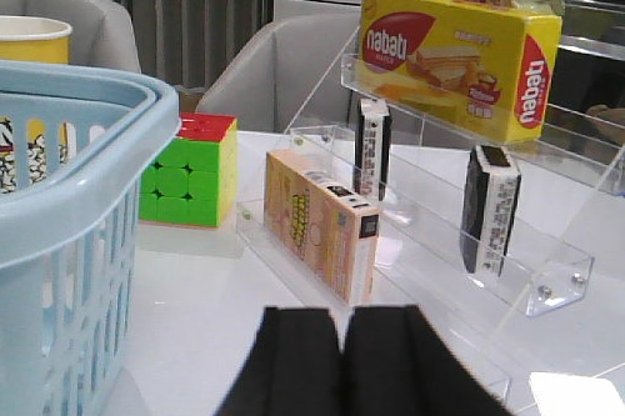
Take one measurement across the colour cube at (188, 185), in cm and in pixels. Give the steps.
Real span ~ 11.5 cm
Endpoints: (185, 225), (195, 114)
Span in the image = sqrt((195 - 185)**2 + (225 - 114)**2) = 111 px
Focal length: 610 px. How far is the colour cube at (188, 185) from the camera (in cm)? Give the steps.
Depth = focal length * real span / span in the image = 610 * 11.5 / 111 = 63.2 cm
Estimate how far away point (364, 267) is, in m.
0.477
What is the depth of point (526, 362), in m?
0.452
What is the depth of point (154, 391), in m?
0.391
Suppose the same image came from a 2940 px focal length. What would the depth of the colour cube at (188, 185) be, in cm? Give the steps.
Depth = focal length * real span / span in the image = 2940 * 11.5 / 111 = 304.6 cm
